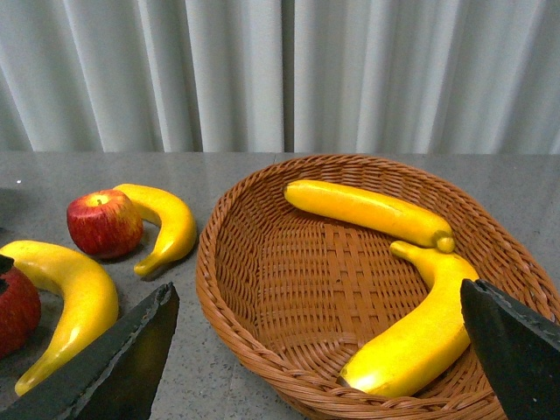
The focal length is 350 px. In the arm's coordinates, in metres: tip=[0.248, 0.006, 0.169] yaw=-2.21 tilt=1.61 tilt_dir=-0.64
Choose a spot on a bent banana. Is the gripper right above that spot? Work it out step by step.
Bent banana: at (421, 332)
Spot straight below the gripper: below the picture
Offset right in the picture: about 0.078 m
Offset up in the picture: about 0.081 m
Picture right, in the arm's axes = (cos(yaw), sin(yaw)) = (cos(-2.21), sin(-2.21)) = (-0.597, -0.803)
Picture up, in the arm's axes = (-sin(yaw), cos(yaw)) = (0.803, -0.597)
Move = offset right * picture right + offset up * picture up = 0.078 * (-0.597, -0.803) + 0.081 * (0.803, -0.597) = (0.018, -0.111) m
Target = tip + move = (0.248, 0.006) + (0.018, -0.111) = (0.266, -0.105) m
Length of the move = sqrt(0.018^2 + (-0.111)^2) = 0.112 m
Lined up (within 0.02 m)? 0.112 >= 0.02, so no
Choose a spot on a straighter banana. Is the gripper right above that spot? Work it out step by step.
Straighter banana: at (367, 211)
Spot straight below the gripper: below the picture
Offset right in the picture: about 0.081 m
Offset up in the picture: about 0.252 m
Picture right, in the arm's axes = (cos(yaw), sin(yaw)) = (cos(-2.21), sin(-2.21)) = (-0.597, -0.803)
Picture up, in the arm's axes = (-sin(yaw), cos(yaw)) = (0.803, -0.597)
Move = offset right * picture right + offset up * picture up = 0.081 * (-0.597, -0.803) + 0.252 * (0.803, -0.597) = (0.154, -0.215) m
Target = tip + move = (0.248, 0.006) + (0.154, -0.215) = (0.402, -0.209) m
Length of the move = sqrt(0.154^2 + (-0.215)^2) = 0.264 m
Lined up (within 0.02 m)? 0.264 >= 0.02, so no
